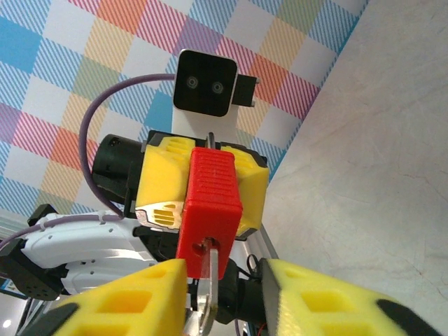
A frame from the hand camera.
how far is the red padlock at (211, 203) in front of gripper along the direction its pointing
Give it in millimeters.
13 millimeters
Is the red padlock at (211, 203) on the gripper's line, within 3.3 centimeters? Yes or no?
Yes
